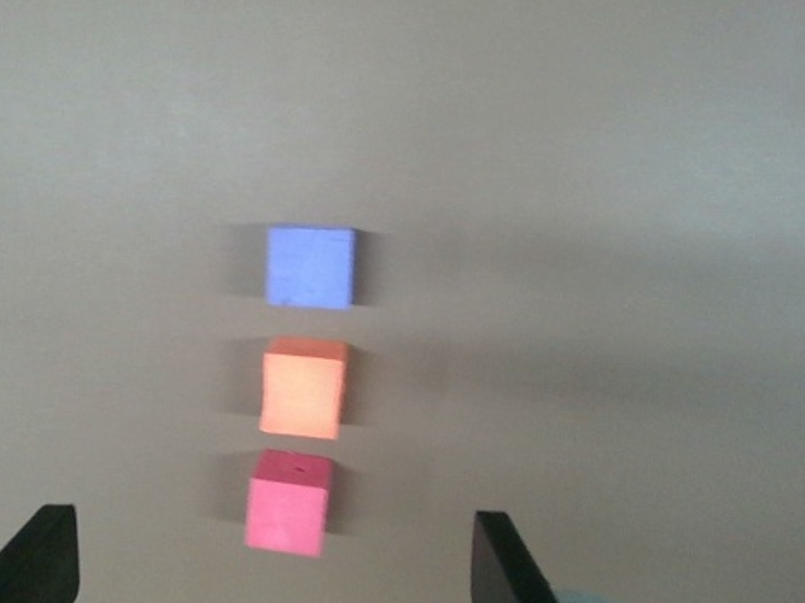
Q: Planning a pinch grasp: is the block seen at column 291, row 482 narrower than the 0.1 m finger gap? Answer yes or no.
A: yes
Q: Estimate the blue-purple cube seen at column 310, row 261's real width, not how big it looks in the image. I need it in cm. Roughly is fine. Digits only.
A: 6
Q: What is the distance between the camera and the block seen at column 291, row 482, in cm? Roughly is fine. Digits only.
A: 53
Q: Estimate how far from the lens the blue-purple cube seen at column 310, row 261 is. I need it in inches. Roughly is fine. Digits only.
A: 20
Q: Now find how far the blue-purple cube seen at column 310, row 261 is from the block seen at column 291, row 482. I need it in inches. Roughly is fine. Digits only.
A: 7
